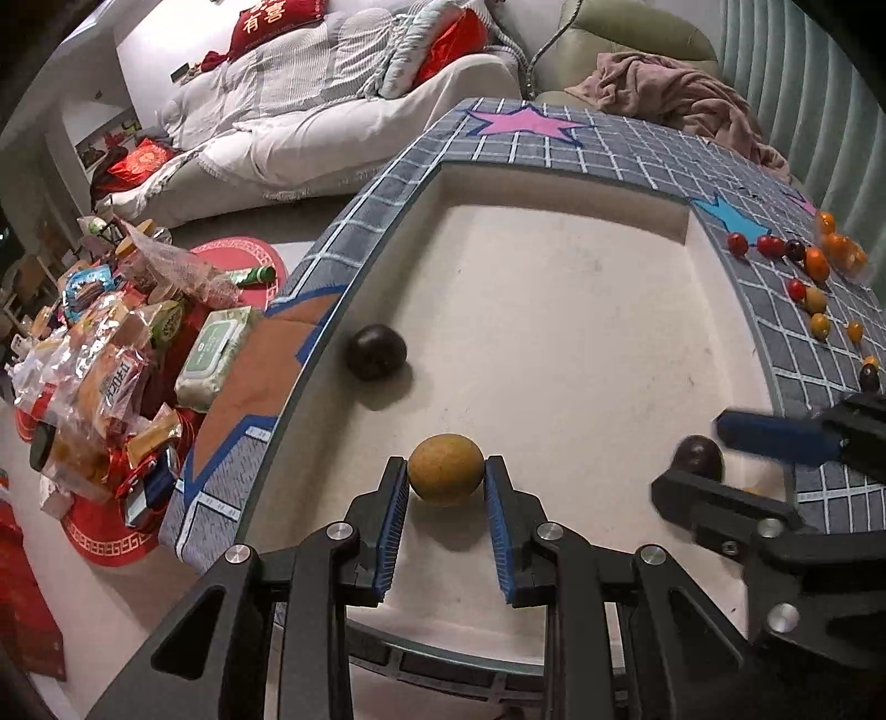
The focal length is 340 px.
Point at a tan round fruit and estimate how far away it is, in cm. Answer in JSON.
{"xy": [445, 469], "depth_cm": 10.8}
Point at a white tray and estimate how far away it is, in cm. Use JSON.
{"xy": [554, 309], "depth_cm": 17.6}
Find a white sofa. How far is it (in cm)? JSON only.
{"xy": [309, 128], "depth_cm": 87.3}
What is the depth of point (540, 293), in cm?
18.3
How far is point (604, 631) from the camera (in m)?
0.045
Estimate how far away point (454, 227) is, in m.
0.227
